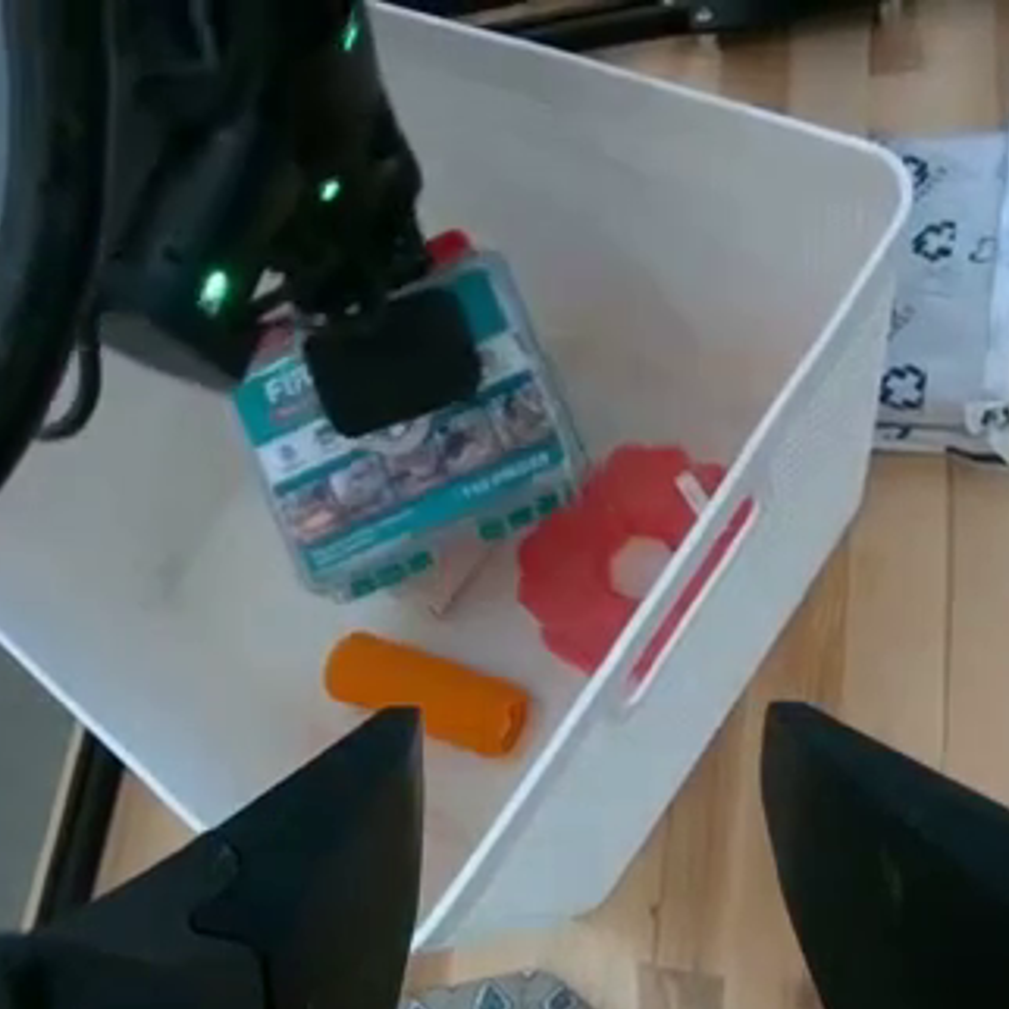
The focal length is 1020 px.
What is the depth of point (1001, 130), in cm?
54.9
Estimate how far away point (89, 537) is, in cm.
55.3
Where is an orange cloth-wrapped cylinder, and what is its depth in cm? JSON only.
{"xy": [386, 675], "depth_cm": 52.4}
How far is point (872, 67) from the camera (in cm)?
59.0
